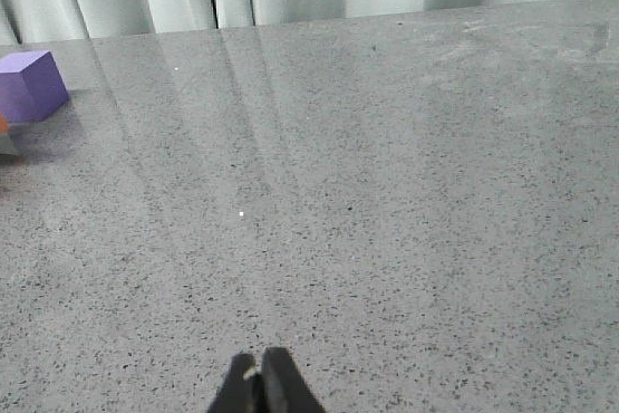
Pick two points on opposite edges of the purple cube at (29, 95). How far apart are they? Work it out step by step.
Real span ≈ 8.4 cm
Opposite edges: (12, 54), (40, 120)
Span in pixels = √((40 − 12)² + (120 − 54)²) = 72 px
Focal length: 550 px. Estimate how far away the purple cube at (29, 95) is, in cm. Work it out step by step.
Depth = focal length × real span / span in pixels = 550 × 8.4 / 72 = 64.2 cm
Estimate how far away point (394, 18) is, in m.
0.686
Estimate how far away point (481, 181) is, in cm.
39.8
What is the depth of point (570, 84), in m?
0.483
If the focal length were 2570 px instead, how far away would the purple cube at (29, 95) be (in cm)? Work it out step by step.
Depth = focal length × real span / span in pixels = 2570 × 8.4 / 72 = 299.8 cm
